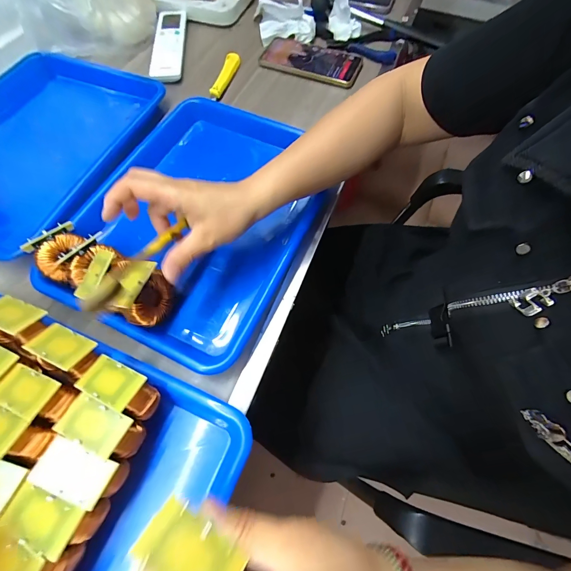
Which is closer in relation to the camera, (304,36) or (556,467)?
(556,467)

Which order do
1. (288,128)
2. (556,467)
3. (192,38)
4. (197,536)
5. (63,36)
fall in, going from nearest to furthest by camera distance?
(197,536) → (556,467) → (288,128) → (63,36) → (192,38)

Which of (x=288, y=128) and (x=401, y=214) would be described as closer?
(x=288, y=128)

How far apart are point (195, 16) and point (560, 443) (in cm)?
77.4

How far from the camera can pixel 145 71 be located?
512mm

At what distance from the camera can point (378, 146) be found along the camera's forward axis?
1.017 feet

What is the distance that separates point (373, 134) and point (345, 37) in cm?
36.4

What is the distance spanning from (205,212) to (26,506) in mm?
245

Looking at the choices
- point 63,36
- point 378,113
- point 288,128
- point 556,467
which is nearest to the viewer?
point 556,467

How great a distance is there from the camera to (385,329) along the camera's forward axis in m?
0.434

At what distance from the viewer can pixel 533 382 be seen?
18.3cm

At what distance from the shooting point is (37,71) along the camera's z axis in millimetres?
458

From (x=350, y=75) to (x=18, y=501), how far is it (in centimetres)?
63.9

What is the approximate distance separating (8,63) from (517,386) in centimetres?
76.4

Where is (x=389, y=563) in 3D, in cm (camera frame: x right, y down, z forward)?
(6.2, 16.6, 17.5)

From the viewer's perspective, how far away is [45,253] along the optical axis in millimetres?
297

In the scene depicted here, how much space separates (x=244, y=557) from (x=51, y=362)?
20.5 cm

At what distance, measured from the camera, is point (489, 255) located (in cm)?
21.2

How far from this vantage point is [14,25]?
0.431 m

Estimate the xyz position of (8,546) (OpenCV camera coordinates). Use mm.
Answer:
(-180, 169, 189)

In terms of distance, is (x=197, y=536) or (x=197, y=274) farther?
(x=197, y=274)

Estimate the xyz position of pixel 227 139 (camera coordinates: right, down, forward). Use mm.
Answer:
(-85, -215, 430)

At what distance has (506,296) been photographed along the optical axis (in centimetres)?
20.9
